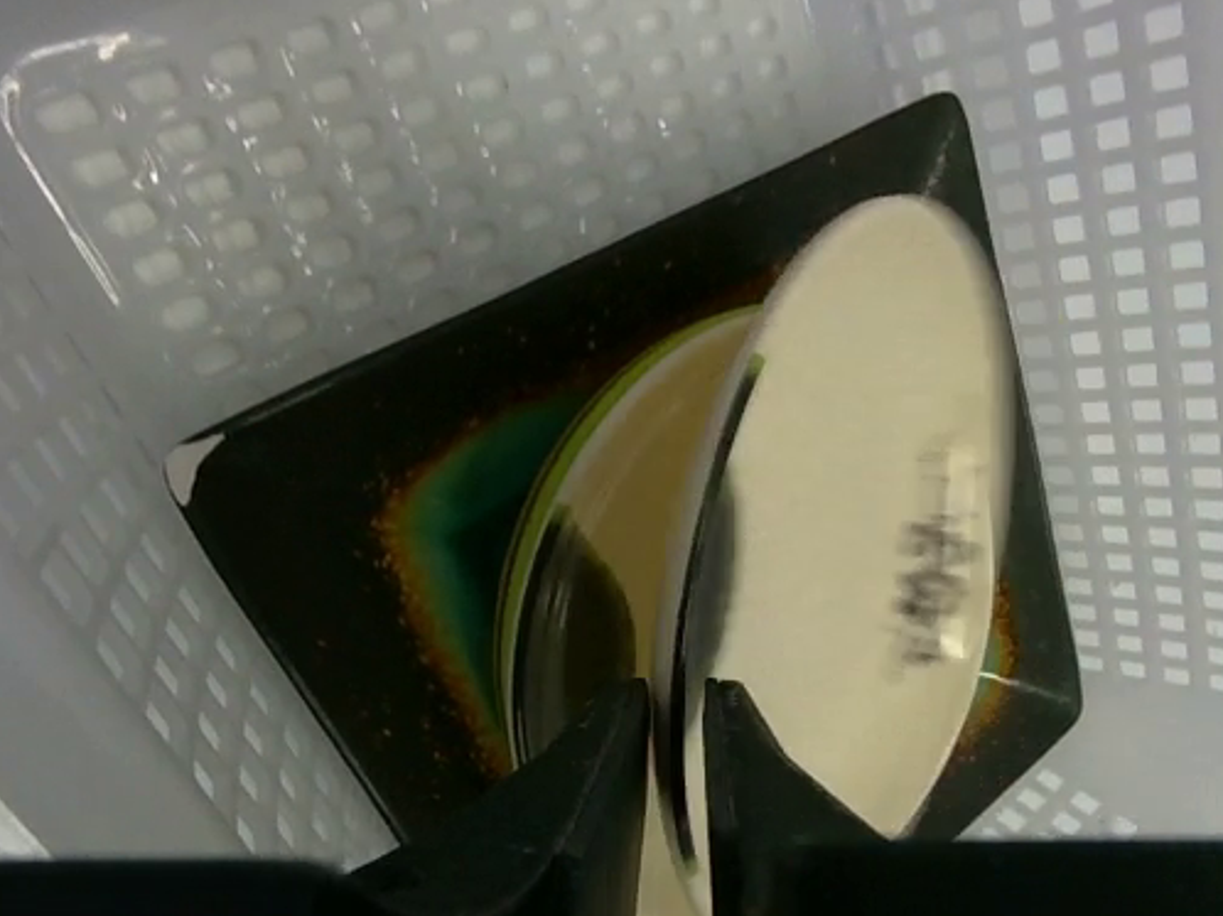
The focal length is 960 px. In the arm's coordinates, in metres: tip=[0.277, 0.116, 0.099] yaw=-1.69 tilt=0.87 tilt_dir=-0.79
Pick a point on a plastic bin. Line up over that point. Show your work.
Plastic bin: at (1148, 359)
Going straight down, the gripper lands at: (555, 639)
Error right in the picture ≈ 0.161 m
Error up in the picture ≈ 0.051 m
Picture right, in the arm's axes = (cos(yaw), sin(yaw)) = (cos(-1.69), sin(-1.69)) = (-0.119, -0.993)
Picture up, in the arm's axes = (-sin(yaw), cos(yaw)) = (0.993, -0.119)
Move = error right · picture right + error up · picture up = 0.161 · (-0.119, -0.993) + 0.051 · (0.993, -0.119) = (0.031, -0.166) m
Goal = tip + move = (0.277, 0.116) + (0.031, -0.166) = (0.308, -0.050) m
Length of the move = √(0.031² + (-0.166)²) = 0.169 m
Lined up before moving (within 0.02 m)? 0.169 ≥ 0.02, so no
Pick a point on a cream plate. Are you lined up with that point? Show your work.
Cream plate: at (868, 485)
Going straight down, the gripper lands at: (555, 639)
Error right in the picture ≈ 0.075 m
Error up in the picture ≈ 0.024 m
Picture right, in the arm's axes = (cos(yaw), sin(yaw)) = (cos(-1.69), sin(-1.69)) = (-0.119, -0.993)
Picture up, in the arm's axes = (-sin(yaw), cos(yaw)) = (0.993, -0.119)
Move = error right · picture right + error up · picture up = 0.075 · (-0.119, -0.993) + 0.024 · (0.993, -0.119) = (0.015, -0.077) m
Goal = tip + move = (0.277, 0.116) + (0.015, -0.077) = (0.292, 0.039) m
Length of the move = √(0.015² + (-0.077)²) = 0.078 m
Lined up (within 0.02 m)? 0.078 ≥ 0.02, so no
